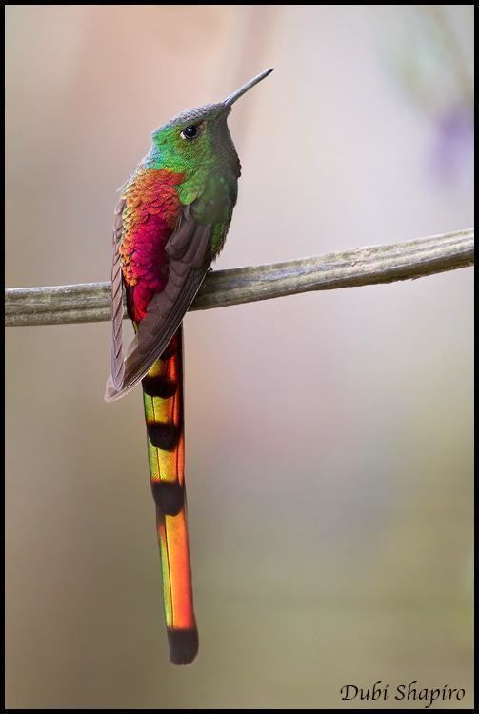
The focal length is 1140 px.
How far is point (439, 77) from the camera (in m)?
0.457
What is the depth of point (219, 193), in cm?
34.7
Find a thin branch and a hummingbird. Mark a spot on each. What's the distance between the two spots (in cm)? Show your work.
Thin branch: pixel (260, 278), depth ≈ 34.1 cm
Hummingbird: pixel (157, 307), depth ≈ 33.1 cm
Difference in the image plane ≈ 3.1 cm
Depth difference = 34.1 - 33.1 = 1.0 cm
Distance = sqrt(difference in the image plane^2 + depth difference^2) = sqrt(3.1^2 + 1.0^2) = 3.3 cm
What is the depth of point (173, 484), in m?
0.348
